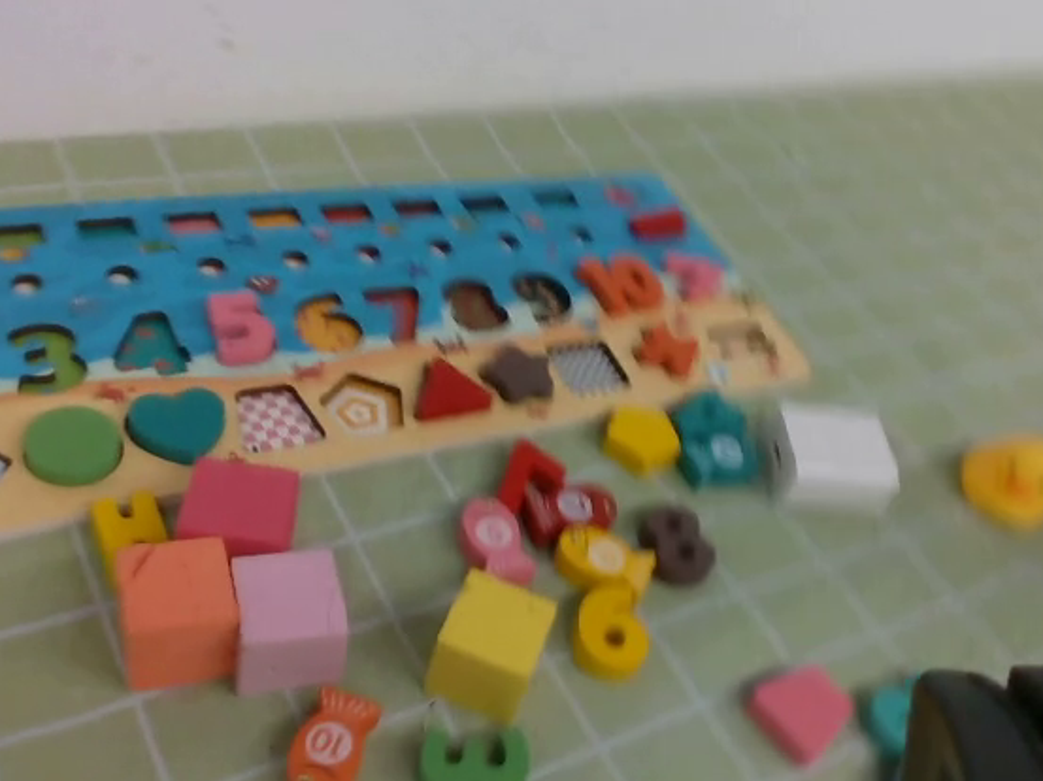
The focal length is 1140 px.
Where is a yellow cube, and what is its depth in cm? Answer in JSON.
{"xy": [493, 644], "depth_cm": 39.1}
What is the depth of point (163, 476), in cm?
43.9
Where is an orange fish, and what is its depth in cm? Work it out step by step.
Location: (334, 749)
Edge pixels: (295, 737), (360, 762)
Apparent size = √((360 - 295)² + (762 - 737)²) = 70 px
Actual size ≈ 2.3 cm
Depth = focal length · actual size / apparent size = 1140 · 2.3 / 70 = 37.5 cm
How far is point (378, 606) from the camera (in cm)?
43.0
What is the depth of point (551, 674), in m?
0.43
